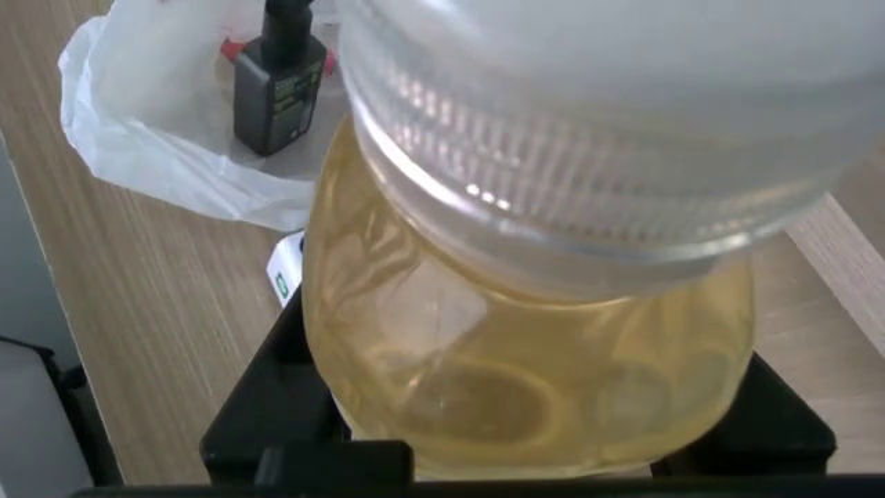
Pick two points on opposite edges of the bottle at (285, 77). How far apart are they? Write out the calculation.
Real span ~ 6.3 cm
Edge pixels: (236, 75), (320, 80)
Apparent span = sqrt((320 - 236)**2 + (80 - 75)**2) = 84 px
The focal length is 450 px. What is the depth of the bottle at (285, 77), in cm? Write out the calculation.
Distance = focal length * real span / apparent span = 450 * 6.3 / 84 = 33.8 cm
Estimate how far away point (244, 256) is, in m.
0.35
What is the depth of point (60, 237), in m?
0.30
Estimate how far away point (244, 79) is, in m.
0.33
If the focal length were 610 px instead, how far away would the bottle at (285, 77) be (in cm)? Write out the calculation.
Distance = focal length * real span / apparent span = 610 * 6.3 / 84 = 45.8 cm
